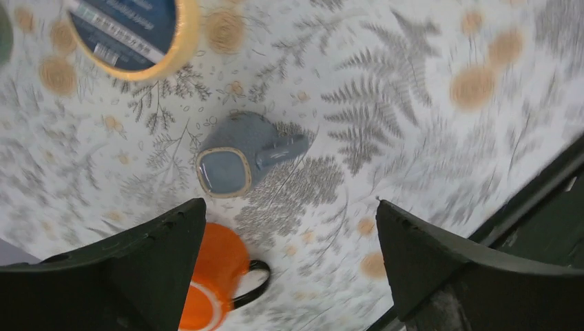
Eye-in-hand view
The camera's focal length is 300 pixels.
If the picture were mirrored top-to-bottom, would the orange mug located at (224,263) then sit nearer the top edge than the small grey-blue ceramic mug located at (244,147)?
Yes

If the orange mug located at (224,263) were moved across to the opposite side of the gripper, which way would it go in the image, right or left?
Right

